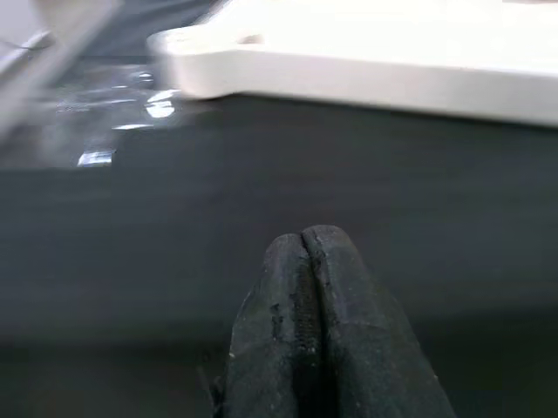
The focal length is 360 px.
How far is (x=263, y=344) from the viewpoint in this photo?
5.4cm

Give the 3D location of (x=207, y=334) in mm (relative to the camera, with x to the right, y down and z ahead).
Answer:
(-21, 37, 103)

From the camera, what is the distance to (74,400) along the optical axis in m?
0.099

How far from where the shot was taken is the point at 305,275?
6.8cm

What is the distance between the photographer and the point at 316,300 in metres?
0.063

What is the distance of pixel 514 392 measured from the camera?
10.3 centimetres

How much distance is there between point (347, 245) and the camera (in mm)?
82

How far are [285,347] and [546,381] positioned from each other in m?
0.095

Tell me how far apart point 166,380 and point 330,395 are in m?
0.062

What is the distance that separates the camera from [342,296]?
62mm

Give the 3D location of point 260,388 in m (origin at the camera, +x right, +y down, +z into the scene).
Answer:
(-0.003, 0.025, 0.048)

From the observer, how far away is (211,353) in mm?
101

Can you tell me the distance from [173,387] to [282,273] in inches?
2.30

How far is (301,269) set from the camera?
0.070 metres

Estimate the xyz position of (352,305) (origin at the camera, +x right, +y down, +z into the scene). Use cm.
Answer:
(1.3, 1.6, 6.1)

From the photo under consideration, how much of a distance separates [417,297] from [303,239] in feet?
0.146
